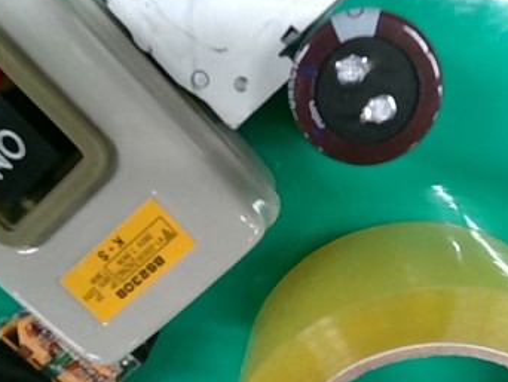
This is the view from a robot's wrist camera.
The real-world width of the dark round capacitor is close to 2.9 centimetres.
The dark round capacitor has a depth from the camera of 11.2 centimetres.
